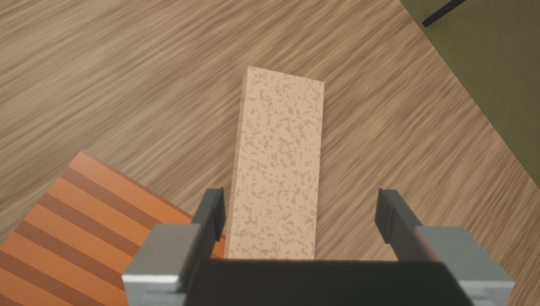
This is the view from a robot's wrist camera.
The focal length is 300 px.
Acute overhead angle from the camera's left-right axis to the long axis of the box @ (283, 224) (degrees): 85°
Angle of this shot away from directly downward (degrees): 19°
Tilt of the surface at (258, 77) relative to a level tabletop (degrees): 0°
